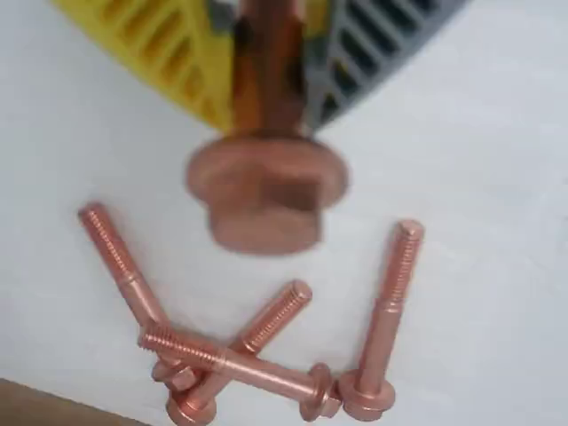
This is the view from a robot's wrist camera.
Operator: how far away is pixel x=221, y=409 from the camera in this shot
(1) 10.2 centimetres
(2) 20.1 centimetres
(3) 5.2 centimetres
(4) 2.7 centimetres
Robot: 2
